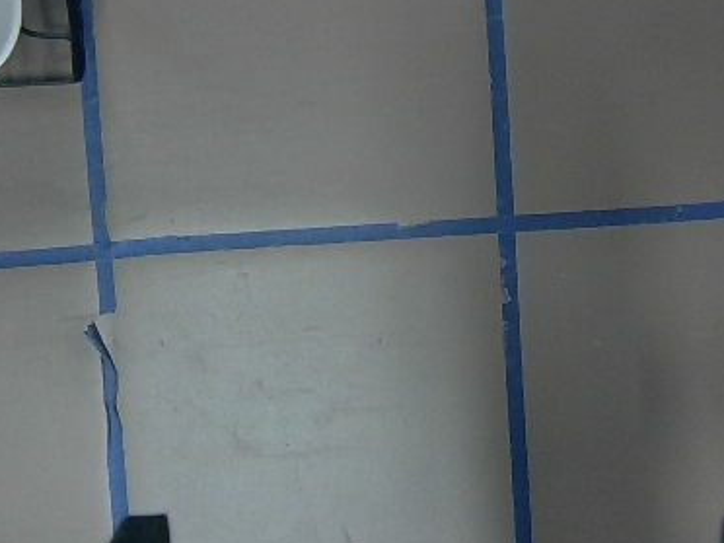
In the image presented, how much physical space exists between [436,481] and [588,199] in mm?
190

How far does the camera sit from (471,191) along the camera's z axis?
0.526 m

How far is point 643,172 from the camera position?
0.522 meters

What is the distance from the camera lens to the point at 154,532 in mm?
142

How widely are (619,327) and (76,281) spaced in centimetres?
32.2

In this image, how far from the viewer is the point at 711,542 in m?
0.544

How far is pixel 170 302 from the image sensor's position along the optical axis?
539mm

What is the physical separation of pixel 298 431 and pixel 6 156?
238 mm

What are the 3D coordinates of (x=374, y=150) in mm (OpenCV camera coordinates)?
(7, -71, 525)

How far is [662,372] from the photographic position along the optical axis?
1.753ft

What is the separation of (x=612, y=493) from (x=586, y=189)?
0.181 metres

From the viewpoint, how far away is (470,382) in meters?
0.538

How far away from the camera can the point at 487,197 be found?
52.6cm

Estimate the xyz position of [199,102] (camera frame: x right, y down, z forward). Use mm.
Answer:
(-96, -100, 525)

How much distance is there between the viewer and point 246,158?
1.733 ft

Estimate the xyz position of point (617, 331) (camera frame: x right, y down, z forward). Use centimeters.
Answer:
(15.1, 3.5, 53.3)

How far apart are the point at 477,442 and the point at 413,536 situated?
6.8 centimetres

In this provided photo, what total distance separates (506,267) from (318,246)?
0.367ft
